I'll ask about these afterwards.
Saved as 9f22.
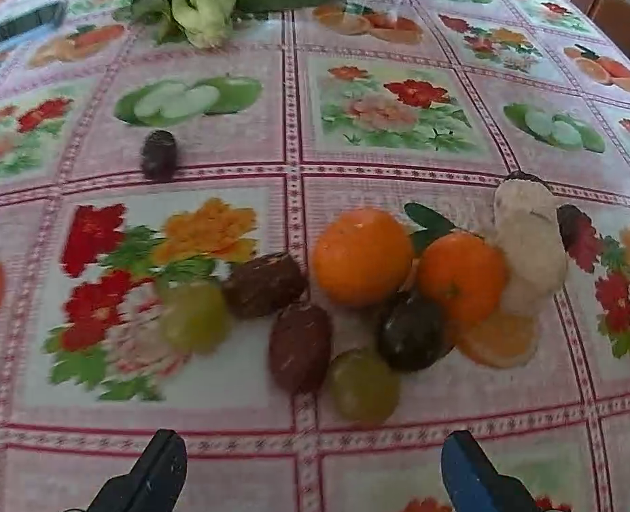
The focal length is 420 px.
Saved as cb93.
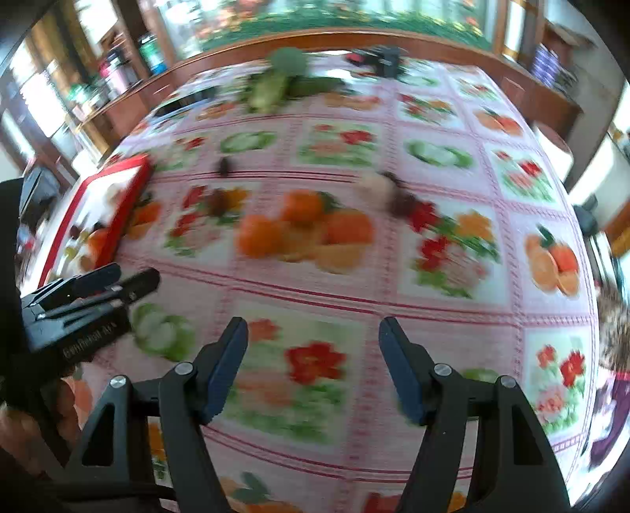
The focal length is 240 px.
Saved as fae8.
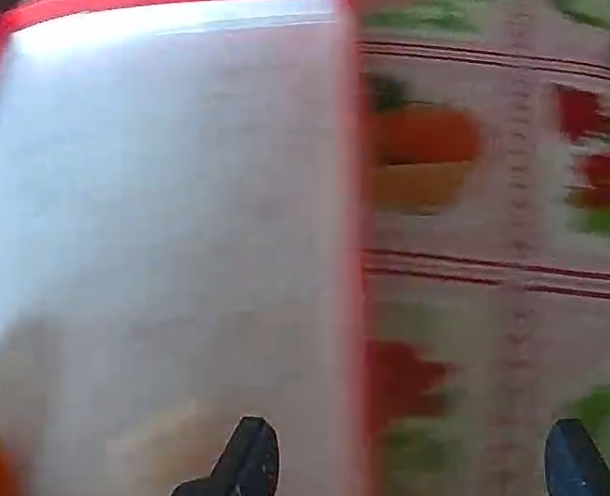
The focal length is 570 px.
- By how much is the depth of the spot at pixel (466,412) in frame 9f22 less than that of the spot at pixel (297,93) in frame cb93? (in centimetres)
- 18.8 cm.
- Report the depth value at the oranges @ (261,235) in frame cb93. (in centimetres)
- About 18.0 cm.
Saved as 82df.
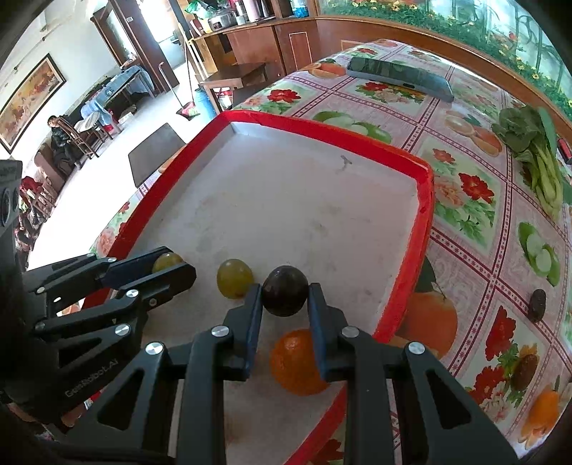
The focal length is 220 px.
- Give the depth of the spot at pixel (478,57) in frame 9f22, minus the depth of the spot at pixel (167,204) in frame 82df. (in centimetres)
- 10.9 cm.
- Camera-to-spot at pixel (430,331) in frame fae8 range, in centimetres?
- About 18.8 cm.
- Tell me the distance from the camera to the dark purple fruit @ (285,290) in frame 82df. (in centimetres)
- About 11.1 cm.
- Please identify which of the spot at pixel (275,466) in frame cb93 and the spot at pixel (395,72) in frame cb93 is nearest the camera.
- The spot at pixel (275,466) in frame cb93.
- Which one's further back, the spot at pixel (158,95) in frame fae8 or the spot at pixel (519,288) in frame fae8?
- The spot at pixel (158,95) in frame fae8.
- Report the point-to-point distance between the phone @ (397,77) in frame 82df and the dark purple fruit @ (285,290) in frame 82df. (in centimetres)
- About 32.0 cm.
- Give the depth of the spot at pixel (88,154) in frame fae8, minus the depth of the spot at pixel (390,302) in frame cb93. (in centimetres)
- 7.9 cm.
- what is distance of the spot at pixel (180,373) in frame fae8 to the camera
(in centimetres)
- About 18.7 cm.
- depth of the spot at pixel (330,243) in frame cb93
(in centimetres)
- About 19.9 cm.
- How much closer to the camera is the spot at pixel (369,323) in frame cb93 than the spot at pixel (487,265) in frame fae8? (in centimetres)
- 3.3 cm.
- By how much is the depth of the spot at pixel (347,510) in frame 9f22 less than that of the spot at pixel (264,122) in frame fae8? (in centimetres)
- 12.9 cm.
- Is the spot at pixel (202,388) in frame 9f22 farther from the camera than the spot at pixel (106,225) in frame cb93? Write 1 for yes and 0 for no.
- 0
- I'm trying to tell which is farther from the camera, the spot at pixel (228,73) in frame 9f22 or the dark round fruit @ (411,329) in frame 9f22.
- The spot at pixel (228,73) in frame 9f22.
